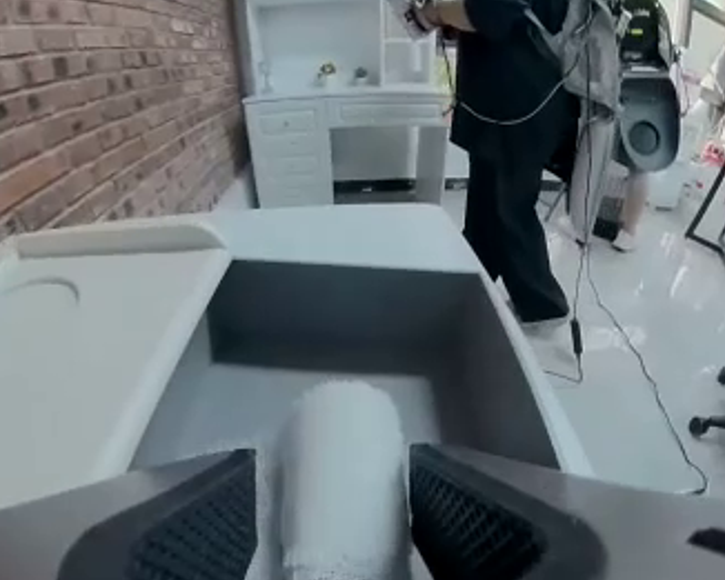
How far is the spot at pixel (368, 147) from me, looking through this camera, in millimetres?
About 2264 mm from the camera.
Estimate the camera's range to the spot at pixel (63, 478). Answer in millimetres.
It's about 55 mm away.
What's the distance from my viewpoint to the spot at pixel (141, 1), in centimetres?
About 65.6 cm.
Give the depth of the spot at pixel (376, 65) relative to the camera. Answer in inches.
Somewhere near 69.0 in.
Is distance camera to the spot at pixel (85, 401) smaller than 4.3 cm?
No
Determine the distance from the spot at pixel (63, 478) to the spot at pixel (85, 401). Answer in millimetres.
It's about 24 mm.
